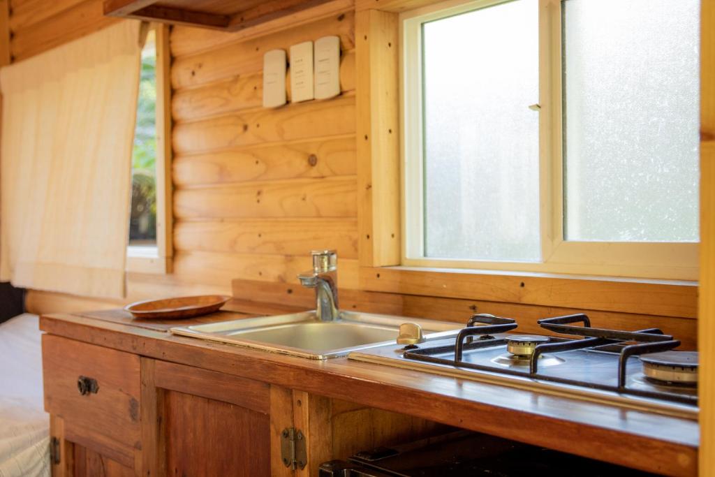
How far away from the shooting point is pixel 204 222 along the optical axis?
286 centimetres

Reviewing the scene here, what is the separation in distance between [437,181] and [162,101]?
1.25 m

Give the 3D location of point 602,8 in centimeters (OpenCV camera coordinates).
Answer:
(56, -52, 180)

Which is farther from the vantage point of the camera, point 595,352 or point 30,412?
point 30,412

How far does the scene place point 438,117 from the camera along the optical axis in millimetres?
2193

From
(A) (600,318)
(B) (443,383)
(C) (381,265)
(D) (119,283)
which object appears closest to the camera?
(B) (443,383)

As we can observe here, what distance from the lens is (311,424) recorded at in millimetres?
1443

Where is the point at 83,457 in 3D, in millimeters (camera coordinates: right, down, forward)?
(-746, 597, 2148)

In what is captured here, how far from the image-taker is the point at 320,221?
94.7 inches

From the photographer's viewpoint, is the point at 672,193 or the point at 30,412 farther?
the point at 30,412

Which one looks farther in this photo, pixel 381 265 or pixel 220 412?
pixel 381 265

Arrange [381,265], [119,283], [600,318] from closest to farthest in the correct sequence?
[600,318] → [381,265] → [119,283]

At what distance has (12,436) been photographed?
7.81ft

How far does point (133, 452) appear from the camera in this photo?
193 centimetres

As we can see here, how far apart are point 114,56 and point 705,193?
2684 mm

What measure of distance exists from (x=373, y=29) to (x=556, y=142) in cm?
61

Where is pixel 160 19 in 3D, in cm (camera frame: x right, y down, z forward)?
(-61, -67, 244)

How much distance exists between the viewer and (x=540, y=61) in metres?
1.90

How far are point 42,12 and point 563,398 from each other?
11.4ft

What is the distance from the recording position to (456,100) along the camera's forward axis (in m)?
2.15

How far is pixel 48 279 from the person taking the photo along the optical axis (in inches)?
139

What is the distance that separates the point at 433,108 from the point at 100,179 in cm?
161

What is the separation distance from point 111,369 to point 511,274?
1.03m
